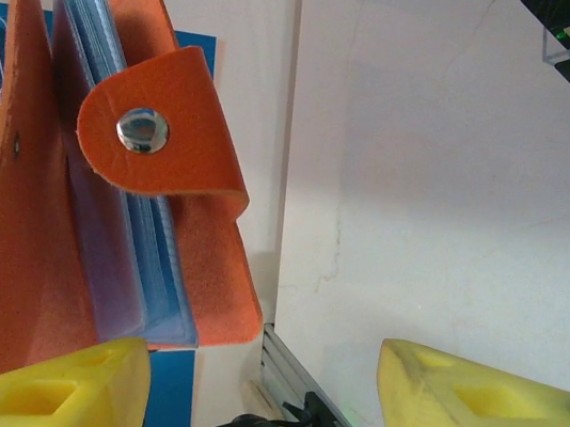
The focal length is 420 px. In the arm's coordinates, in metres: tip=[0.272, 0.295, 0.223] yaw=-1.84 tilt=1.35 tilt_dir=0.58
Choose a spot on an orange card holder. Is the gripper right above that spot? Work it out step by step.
Orange card holder: pixel (24, 312)
Spot straight below the gripper: right of the image
Gap right in the image ≈ -0.021 m
Gap up in the image ≈ 0.010 m
Image right, in the arm's axes = (cos(yaw), sin(yaw)) = (cos(-1.84), sin(-1.84)) = (-0.266, -0.964)
Image up, in the arm's axes = (-sin(yaw), cos(yaw)) = (0.964, -0.266)
Move = gap right × image right + gap up × image up = -0.021 × (-0.266, -0.964) + 0.010 × (0.964, -0.266) = (0.015, 0.018) m
Goal = tip + move = (0.272, 0.295) + (0.015, 0.018) = (0.287, 0.313) m
Length of the move = √(0.015² + 0.018²) = 0.023 m
Lined up (within 0.02 m)? 0.023 ≥ 0.02, so no
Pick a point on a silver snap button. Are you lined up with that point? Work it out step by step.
Silver snap button: pixel (143, 127)
Spot straight below the gripper: right of the image
Gap right in the image ≈ 0.013 m (measured in the arm's xy plane; from this camera angle, the point appears left of the landing spot)
Gap up in the image ≈ 0.046 m
Image right, in the arm's axes = (cos(yaw), sin(yaw)) = (cos(-1.84), sin(-1.84)) = (-0.266, -0.964)
Image up, in the arm's axes = (-sin(yaw), cos(yaw)) = (0.964, -0.266)
Move = gap right × image right + gap up × image up = 0.013 × (-0.266, -0.964) + 0.046 × (0.964, -0.266) = (0.041, -0.025) m
Goal = tip + move = (0.272, 0.295) + (0.041, -0.025) = (0.313, 0.270) m
Length of the move = √(0.041² + (-0.025)²) = 0.048 m
Lined up (within 0.02 m)? 0.048 ≥ 0.02, so no
